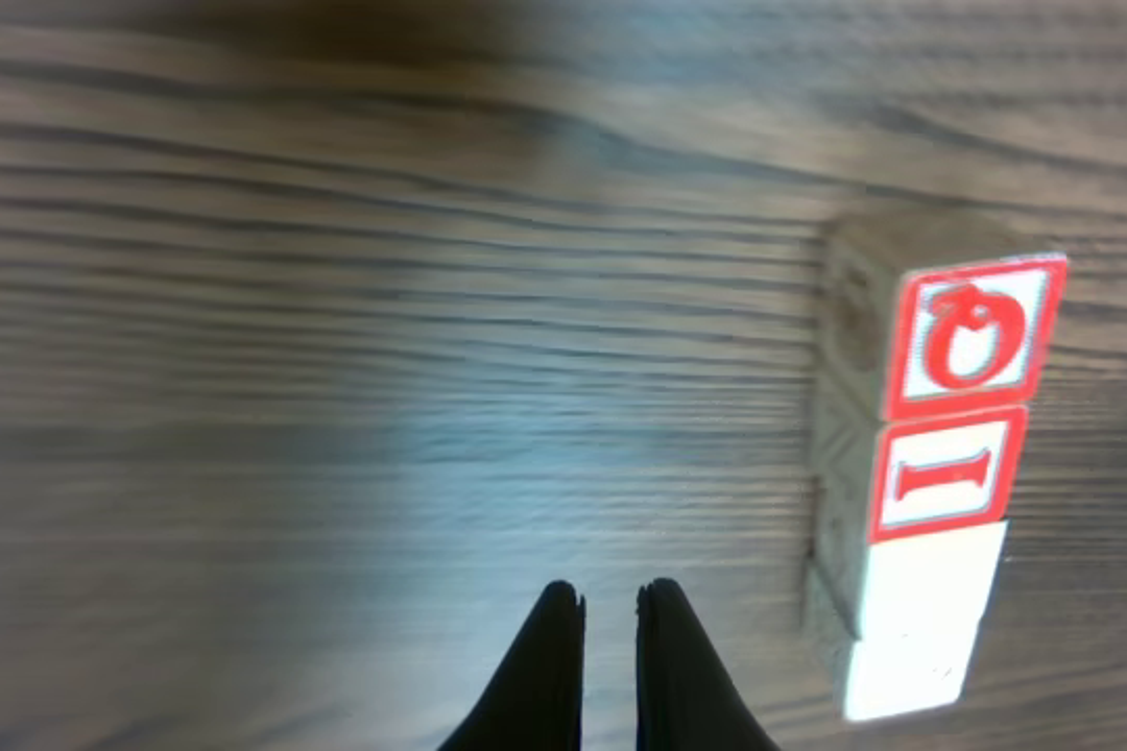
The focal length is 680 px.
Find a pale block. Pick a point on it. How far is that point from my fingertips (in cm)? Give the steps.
Where the fingertips would meet: at (596, 616), depth: about 9.5 cm
Pale block: at (940, 282), depth: about 11.3 cm
Forward = object depth - fingertip depth = 11.3 - 9.5 = 1.8 cm
Right of the fingertips: about 5.7 cm
Down from the fingertips: about -5.0 cm
Distance = sqrt(forward^2 + right^2 + down^2) = sqrt(1.8^2 + 5.7^2 + (-5.0)^2) = 7.8 cm
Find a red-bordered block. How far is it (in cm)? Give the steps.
Location: (977, 311)
Edges: (891, 348), (1053, 326)
Span in the image = sqrt((1053 - 891)^2 + (348 - 326)^2) = 163 px
Actual span: about 2.9 cm
Distance from the camera = focal length * actual span / span in the image = 680 * 2.9 / 163 = 12.1 cm
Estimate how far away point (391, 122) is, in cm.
11.8
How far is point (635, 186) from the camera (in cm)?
12.9
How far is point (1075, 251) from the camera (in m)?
0.147
